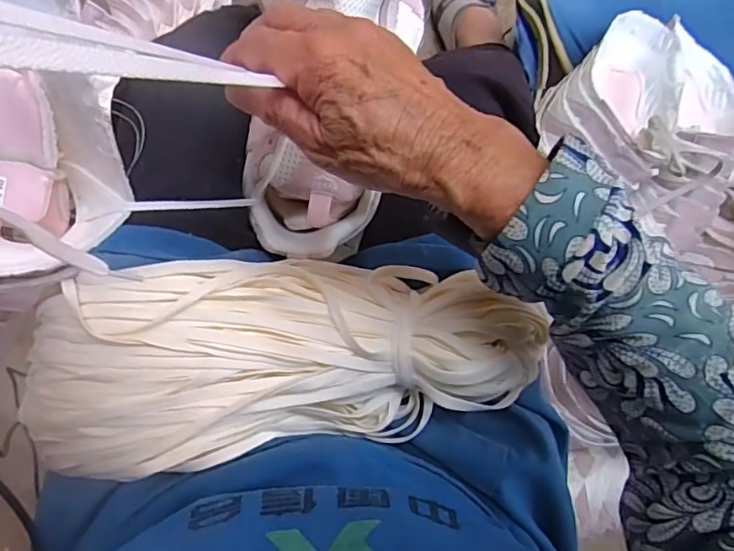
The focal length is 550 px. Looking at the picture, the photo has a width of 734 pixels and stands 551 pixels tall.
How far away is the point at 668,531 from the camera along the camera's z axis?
264 millimetres

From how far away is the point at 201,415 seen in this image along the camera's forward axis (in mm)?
355

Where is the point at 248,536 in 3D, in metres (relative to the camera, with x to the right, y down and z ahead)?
(-0.062, 0.137, 0.289)

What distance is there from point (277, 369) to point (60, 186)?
22.4cm

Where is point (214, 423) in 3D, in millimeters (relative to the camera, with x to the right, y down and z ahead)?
(-99, 96, 355)

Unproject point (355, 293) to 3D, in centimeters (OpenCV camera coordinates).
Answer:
(-0.8, 1.2, 37.8)

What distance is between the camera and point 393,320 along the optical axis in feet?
1.186

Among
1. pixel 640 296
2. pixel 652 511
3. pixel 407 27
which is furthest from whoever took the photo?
pixel 407 27

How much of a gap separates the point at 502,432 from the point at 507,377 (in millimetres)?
68

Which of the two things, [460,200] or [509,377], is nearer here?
[460,200]

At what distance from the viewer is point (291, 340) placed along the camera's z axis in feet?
1.191

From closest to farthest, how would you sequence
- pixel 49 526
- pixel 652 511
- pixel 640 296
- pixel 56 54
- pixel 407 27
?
pixel 56 54 < pixel 640 296 < pixel 652 511 < pixel 49 526 < pixel 407 27

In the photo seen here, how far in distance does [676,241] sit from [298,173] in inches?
23.43

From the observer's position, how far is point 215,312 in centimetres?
36.6

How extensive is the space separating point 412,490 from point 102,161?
11.35 inches

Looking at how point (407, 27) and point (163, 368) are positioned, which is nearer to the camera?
point (163, 368)

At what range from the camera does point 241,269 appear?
14.83 inches

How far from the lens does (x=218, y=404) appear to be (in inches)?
14.02

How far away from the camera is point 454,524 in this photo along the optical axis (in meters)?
0.311

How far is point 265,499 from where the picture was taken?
0.309 m

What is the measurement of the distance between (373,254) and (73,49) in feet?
0.930

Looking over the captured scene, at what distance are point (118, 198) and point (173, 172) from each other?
452mm

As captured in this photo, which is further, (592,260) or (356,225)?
(356,225)
